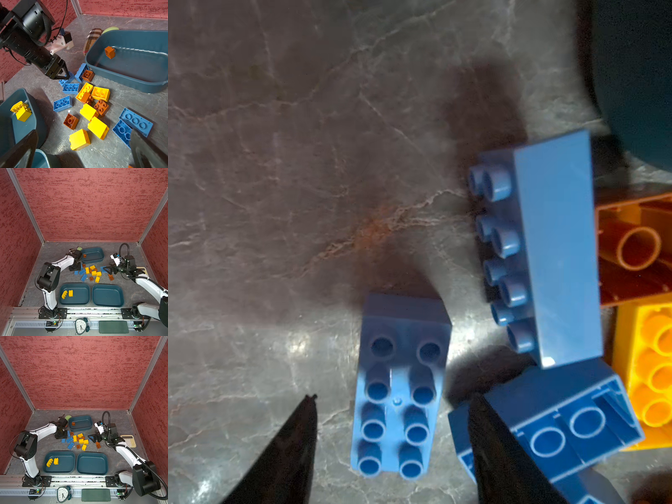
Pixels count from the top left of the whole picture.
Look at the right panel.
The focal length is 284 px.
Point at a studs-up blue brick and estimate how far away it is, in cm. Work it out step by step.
Pixel: (398, 389)
Edges: (394, 472), (409, 296)
Apparent span = √((409 − 394)² + (472 − 296)²) = 177 px
Physical span ≈ 6.6 cm
Distance = focal length × physical span / apparent span = 284 × 6.6 / 177 = 10.6 cm
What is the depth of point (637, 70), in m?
0.072
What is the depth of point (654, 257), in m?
0.089
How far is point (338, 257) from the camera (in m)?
0.111
